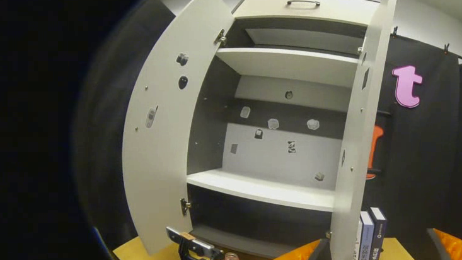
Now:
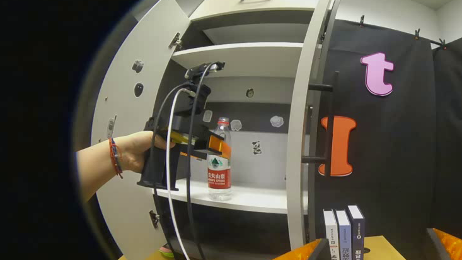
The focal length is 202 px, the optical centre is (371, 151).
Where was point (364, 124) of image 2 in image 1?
[391, 133]
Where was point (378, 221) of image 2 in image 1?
[395, 223]
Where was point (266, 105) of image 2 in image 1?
[304, 108]
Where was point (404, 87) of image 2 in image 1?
[431, 100]
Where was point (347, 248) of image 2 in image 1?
[367, 245]
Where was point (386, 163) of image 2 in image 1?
[407, 170]
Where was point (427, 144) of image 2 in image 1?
[446, 156]
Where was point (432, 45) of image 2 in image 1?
[460, 60]
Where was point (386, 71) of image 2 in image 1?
[415, 84]
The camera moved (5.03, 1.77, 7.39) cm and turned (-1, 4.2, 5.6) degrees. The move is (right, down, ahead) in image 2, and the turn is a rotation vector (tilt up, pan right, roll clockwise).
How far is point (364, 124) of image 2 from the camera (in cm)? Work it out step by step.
Match in image 1: (391, 133)
Lens distortion: too large to triangulate
Depth by eye ≈ 99.6 cm
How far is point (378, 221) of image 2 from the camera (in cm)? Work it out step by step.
Match in image 1: (395, 223)
Lens distortion: too large to triangulate
Depth by eye ≈ 100.3 cm
